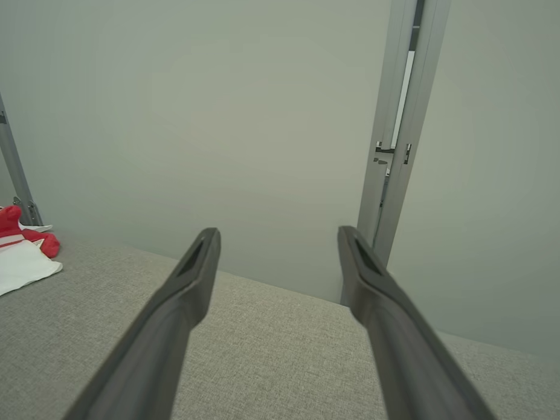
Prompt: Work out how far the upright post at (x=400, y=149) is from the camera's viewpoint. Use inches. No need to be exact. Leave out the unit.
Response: 19

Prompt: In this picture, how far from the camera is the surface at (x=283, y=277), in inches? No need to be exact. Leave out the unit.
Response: 25

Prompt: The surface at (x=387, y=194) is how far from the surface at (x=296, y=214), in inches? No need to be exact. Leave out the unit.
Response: 7

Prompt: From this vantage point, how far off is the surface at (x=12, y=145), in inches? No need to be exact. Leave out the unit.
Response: 29

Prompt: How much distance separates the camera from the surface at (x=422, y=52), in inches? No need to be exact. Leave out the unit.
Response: 17

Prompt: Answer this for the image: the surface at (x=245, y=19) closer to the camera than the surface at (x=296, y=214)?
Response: Yes.

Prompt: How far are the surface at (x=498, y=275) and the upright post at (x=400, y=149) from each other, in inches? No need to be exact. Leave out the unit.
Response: 11

